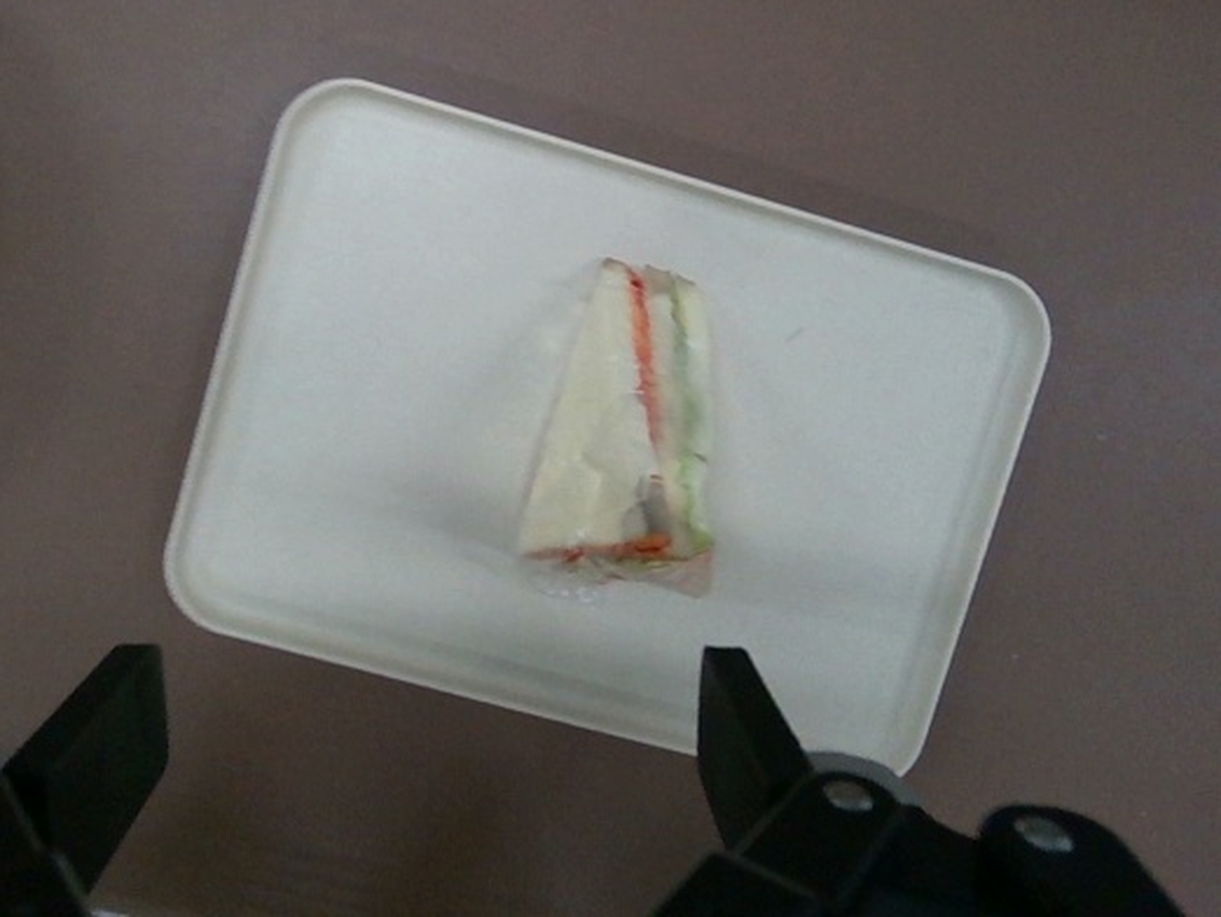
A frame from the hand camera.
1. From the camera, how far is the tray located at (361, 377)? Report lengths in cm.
42.8 centimeters
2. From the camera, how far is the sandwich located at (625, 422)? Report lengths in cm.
41.7 centimeters
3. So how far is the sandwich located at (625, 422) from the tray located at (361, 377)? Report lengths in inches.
4.9 inches
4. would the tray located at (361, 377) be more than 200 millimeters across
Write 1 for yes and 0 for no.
1
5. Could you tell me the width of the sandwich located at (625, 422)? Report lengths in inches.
3.0 inches
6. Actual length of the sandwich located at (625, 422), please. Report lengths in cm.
14.6 centimeters
